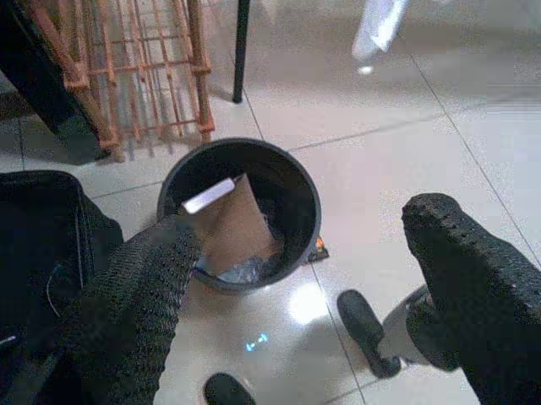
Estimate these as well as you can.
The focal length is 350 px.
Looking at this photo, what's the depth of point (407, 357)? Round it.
19 in
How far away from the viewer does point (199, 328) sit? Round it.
26 in
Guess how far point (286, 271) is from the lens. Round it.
20 in
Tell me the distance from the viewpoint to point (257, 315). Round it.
27 in
